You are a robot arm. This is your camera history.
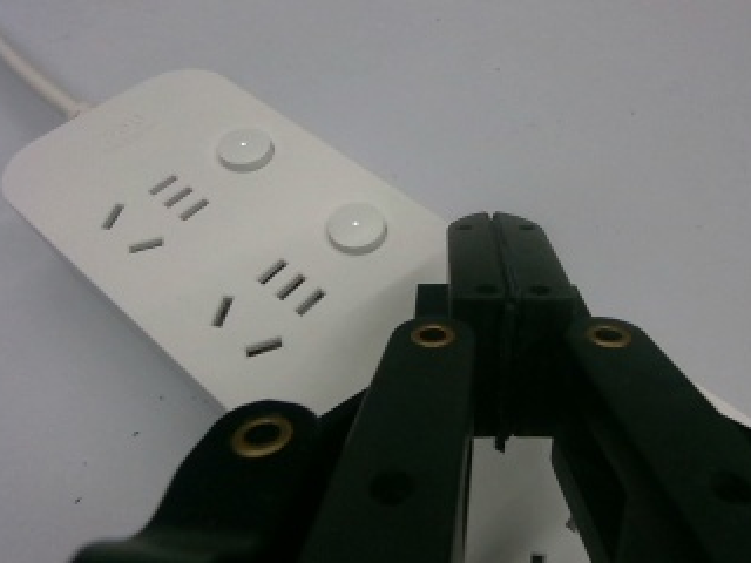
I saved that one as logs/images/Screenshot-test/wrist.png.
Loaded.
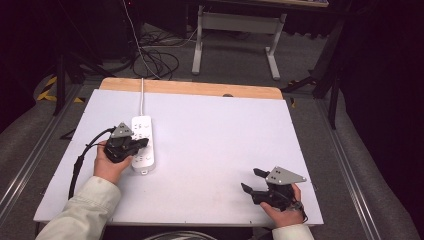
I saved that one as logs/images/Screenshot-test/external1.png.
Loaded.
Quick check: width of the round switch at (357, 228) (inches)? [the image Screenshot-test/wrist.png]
Around 0.5 inches.

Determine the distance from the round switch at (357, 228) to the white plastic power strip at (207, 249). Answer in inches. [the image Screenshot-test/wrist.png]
Around 1.4 inches.

